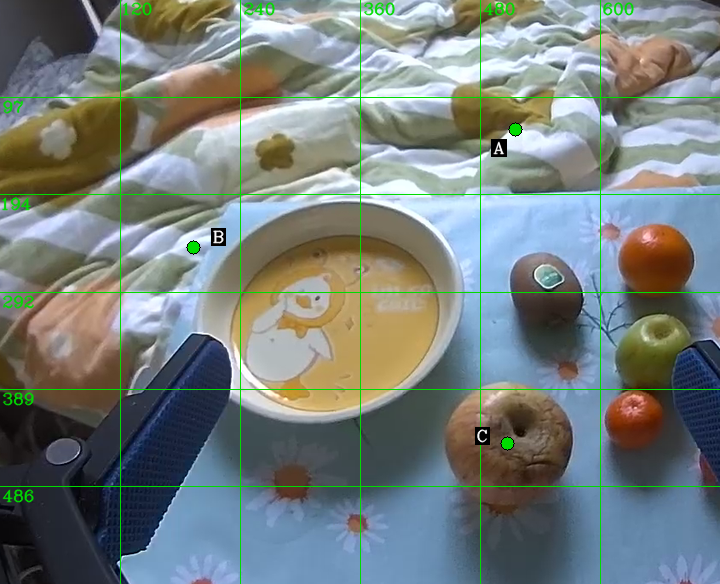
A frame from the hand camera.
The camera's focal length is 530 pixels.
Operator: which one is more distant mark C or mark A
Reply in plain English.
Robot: The farther one is mark A.
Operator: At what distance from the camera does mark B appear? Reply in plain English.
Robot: Mark B sits about 76.5 centimeters away.
